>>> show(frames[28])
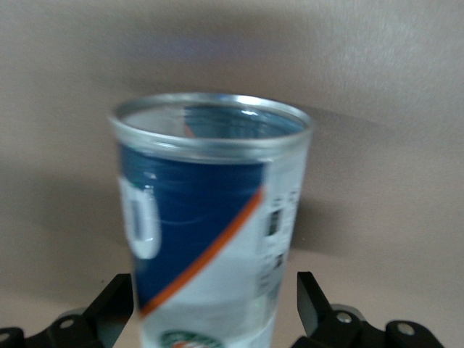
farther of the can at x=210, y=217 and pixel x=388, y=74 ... Pixel x=388, y=74.
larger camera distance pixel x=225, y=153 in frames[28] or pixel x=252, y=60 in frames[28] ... Pixel x=252, y=60 in frames[28].
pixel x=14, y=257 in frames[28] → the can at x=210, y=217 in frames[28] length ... 8.1 inches.
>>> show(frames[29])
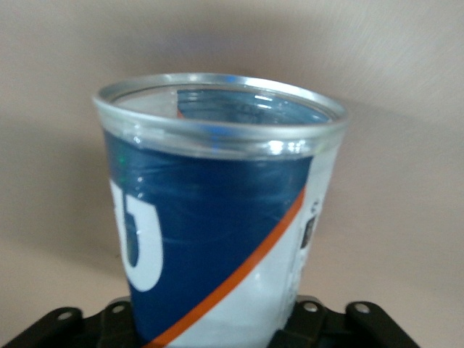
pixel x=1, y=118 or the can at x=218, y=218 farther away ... Pixel x=1, y=118.
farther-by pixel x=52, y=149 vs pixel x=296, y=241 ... 3.7 inches.
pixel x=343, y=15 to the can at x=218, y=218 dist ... 4.9 inches.
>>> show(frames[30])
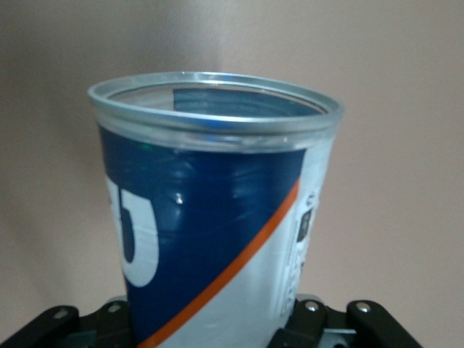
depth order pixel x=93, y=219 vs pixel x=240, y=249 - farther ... Pixel x=93, y=219.
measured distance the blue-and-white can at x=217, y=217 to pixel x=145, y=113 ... 1.7 inches.
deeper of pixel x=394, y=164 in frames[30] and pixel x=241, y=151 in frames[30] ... Pixel x=394, y=164 in frames[30].
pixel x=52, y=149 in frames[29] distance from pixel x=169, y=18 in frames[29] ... 5.3 inches.
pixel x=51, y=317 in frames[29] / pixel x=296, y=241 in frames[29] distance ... 3.9 inches.
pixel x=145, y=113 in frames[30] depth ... 3.8 inches.
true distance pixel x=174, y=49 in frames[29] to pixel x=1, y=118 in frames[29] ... 5.9 inches.
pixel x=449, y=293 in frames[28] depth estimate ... 6.9 inches.
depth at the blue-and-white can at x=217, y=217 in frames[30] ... 3.8 inches.
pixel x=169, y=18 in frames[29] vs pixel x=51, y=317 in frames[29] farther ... Pixel x=169, y=18 in frames[29].
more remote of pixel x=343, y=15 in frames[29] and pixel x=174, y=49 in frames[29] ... Pixel x=174, y=49 in frames[29].
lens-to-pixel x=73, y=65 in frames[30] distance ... 8.0 inches.
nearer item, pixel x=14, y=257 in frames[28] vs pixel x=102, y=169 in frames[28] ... Pixel x=102, y=169 in frames[28].
